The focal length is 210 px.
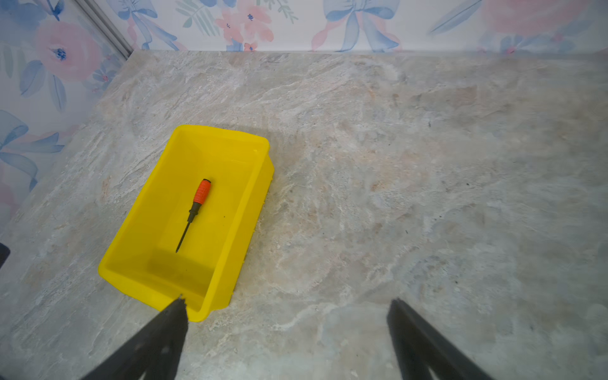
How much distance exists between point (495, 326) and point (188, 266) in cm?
41.8

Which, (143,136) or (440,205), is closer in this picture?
(440,205)

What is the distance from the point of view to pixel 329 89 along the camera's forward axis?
0.442m

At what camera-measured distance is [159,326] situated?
0.076 metres

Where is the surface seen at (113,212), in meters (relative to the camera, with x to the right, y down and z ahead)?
(-0.344, 0.043, 0.417)

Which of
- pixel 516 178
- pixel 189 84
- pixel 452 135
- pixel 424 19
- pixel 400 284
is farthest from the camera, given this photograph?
pixel 189 84

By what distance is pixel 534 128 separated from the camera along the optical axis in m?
0.329

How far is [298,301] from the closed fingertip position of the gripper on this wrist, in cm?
22.5

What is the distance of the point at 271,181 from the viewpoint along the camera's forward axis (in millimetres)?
370

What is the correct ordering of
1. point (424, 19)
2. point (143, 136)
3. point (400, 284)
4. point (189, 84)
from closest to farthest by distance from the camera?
point (400, 284), point (424, 19), point (143, 136), point (189, 84)

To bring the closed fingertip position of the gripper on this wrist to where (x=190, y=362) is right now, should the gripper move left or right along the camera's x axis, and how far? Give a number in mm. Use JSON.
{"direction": "left", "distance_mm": 135}

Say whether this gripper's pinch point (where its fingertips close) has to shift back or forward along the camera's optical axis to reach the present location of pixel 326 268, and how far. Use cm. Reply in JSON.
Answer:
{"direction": "forward", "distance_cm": 21.3}

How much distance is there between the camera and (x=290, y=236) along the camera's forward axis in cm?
33.4

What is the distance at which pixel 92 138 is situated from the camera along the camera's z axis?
20.27 inches

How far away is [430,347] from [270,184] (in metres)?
0.317

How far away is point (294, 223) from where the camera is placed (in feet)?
1.119

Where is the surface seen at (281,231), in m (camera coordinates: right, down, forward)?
(-0.014, 0.063, 0.340)

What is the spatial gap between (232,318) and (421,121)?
0.427 meters

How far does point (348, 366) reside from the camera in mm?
260

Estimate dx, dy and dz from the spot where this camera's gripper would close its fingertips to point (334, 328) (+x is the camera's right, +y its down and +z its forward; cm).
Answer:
(5.9, 12.0, 18.4)

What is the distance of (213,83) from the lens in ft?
1.700

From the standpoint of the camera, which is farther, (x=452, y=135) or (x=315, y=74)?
(x=315, y=74)

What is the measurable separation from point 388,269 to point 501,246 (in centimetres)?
14.6

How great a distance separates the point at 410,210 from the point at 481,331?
5.92 inches

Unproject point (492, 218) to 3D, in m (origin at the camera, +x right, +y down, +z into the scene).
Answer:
(0.279, 0.038, 0.293)

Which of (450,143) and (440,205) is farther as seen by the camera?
(450,143)

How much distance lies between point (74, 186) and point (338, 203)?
0.559m
